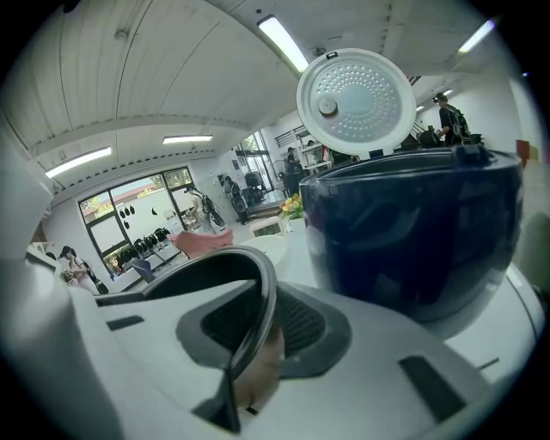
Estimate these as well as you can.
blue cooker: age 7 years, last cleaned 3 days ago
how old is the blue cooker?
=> the blue cooker is 7 years old.
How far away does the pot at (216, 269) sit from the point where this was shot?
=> approximately 0.5 feet
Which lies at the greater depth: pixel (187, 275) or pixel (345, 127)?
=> pixel (345, 127)
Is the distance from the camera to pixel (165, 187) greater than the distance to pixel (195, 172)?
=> no
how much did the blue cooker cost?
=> i can't tell its price from the photo.
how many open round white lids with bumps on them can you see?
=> just one
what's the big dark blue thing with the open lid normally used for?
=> cooking rice
